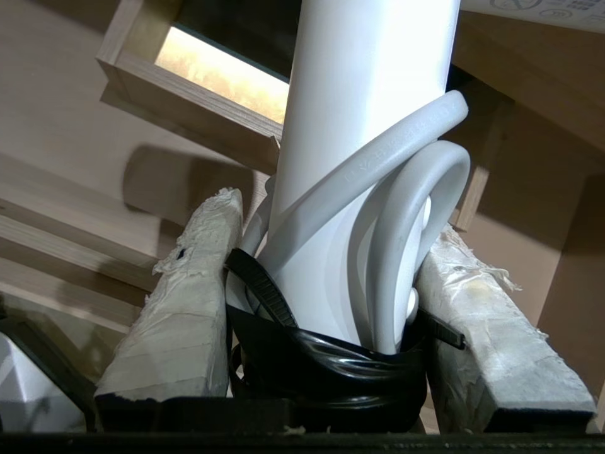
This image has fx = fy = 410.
What's the depth to pixel 12,74? Measure in centimetres. 41.9 centimetres.
Need to know if pixel 34,137 is further from the camera than pixel 576,225. (Y/N) N.
i need the depth for pixel 133,156
Measure in centimetres. 45.2 centimetres.
Tell which is farther away: pixel 534,295 or pixel 26,331. Pixel 534,295.
How far back from the lens is pixel 178,55? Measure in centimetres. 51.8 centimetres.
Pixel 576,225 from pixel 12,74, distance? Measure in centimetres. 77.0 centimetres.
What is the distance between pixel 26,331 and pixel 34,137, measured point to point? Measure in centimetres. 22.8 centimetres.
